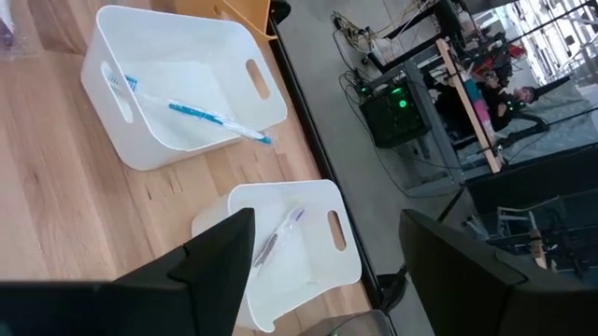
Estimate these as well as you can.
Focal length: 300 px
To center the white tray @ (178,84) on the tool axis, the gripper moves 16.4 cm to the left and 2.3 cm up.
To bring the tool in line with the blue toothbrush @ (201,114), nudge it left.
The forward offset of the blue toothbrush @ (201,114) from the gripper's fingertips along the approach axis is 24.6 cm.
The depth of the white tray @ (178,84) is 38.1 cm.
